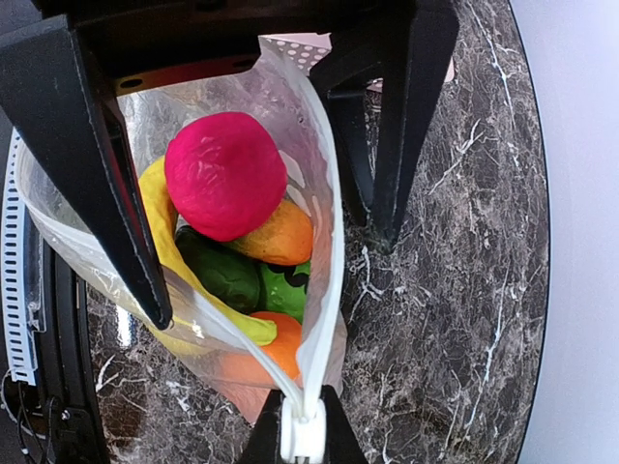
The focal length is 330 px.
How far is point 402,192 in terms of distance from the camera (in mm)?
95

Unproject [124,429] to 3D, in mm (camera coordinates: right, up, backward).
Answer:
(-216, -242, -318)

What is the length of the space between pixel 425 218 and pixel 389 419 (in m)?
0.28

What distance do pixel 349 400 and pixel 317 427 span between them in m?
0.37

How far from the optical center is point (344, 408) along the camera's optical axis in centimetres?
38.1

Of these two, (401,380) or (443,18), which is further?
(401,380)

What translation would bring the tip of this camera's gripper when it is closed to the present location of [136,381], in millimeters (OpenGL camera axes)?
(-190, -120, -233)

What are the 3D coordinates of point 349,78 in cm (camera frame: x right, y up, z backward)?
(1.7, 5.2, -10.3)

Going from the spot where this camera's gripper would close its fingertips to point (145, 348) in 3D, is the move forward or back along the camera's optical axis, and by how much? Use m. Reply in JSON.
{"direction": "forward", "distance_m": 0.238}

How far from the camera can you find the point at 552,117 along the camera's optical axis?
1.562ft

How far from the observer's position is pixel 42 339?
30.0 centimetres

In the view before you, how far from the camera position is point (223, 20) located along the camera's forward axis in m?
0.07

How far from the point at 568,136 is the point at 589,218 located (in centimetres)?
15.4

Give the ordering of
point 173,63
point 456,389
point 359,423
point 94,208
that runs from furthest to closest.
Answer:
point 456,389, point 359,423, point 173,63, point 94,208

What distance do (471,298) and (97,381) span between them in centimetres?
50.8

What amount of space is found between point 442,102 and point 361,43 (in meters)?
0.41

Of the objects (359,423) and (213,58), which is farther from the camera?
(359,423)

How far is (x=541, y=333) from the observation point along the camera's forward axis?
1.536 ft

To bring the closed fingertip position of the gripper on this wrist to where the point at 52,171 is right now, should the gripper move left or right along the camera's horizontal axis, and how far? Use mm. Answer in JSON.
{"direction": "left", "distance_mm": 49}

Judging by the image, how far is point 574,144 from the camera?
435mm

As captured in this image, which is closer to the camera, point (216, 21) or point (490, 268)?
point (216, 21)

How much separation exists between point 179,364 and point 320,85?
0.34 meters

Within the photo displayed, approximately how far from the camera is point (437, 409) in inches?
16.28

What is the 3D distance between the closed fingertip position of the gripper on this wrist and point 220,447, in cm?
34.4

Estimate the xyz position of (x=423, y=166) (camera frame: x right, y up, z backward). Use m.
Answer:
(0.164, 0.088, -0.418)

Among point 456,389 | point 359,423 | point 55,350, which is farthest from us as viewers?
point 456,389

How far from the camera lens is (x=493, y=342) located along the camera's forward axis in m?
0.44
